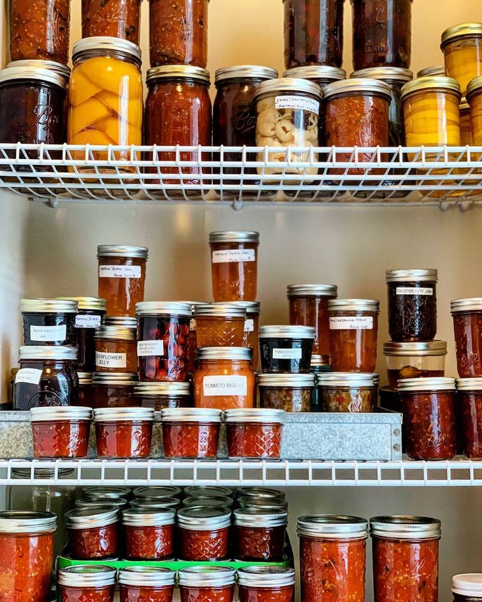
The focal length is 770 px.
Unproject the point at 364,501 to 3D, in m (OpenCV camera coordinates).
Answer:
(0.25, 0.40, 1.53)

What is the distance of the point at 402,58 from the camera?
139cm

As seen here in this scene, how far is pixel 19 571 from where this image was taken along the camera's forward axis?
1136mm

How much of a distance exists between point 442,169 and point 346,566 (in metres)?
0.66

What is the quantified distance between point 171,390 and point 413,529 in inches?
16.8

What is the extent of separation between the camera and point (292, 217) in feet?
5.17

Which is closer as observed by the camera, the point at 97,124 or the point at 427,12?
the point at 97,124

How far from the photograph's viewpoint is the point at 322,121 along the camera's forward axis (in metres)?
1.31

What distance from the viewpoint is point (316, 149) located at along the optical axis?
3.87 feet

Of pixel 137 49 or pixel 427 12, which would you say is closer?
pixel 137 49

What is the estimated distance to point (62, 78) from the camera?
1.30m

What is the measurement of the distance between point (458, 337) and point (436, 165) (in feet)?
0.93

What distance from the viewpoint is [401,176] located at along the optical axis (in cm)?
122

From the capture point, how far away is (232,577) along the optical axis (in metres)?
1.16

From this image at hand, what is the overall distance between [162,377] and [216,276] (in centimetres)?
26

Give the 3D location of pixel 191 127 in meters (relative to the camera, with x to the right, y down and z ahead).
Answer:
(-0.08, -0.29, 1.29)

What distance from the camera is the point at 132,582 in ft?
3.73

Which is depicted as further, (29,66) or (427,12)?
(427,12)

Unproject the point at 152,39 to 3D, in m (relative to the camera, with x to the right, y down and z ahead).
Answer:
(-0.16, -0.46, 1.36)

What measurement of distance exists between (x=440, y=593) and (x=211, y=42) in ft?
3.94

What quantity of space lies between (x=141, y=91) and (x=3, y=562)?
78 centimetres
